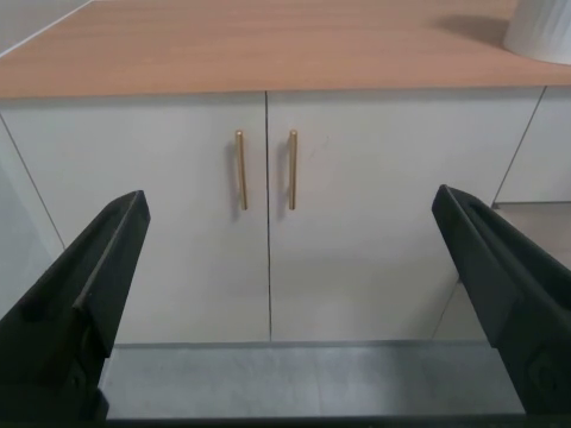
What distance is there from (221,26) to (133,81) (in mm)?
307

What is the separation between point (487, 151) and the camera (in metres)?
0.648

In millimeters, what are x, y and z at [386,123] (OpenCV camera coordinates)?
(152, -137, 602)

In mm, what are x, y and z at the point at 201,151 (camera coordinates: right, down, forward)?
(-134, -98, 617)

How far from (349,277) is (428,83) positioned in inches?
16.56

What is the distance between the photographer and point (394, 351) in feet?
3.550

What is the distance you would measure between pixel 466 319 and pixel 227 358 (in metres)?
0.616

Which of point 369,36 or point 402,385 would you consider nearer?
point 369,36

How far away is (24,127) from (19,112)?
26 mm

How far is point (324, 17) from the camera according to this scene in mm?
817

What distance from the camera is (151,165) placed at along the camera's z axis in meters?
0.628

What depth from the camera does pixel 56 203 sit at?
664 mm

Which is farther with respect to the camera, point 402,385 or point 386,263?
point 402,385

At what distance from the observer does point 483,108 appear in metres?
0.599

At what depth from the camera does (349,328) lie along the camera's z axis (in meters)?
0.958

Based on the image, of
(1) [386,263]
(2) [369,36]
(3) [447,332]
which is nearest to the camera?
(2) [369,36]

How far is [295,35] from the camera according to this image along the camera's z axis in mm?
730

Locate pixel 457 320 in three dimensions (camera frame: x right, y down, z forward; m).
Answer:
(0.403, 0.252, 0.923)

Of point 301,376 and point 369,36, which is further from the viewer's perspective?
point 301,376

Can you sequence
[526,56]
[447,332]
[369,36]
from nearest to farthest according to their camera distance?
[526,56] < [369,36] < [447,332]

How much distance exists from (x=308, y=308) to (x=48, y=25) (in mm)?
808

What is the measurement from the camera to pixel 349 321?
0.936 meters

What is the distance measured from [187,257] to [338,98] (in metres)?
0.423
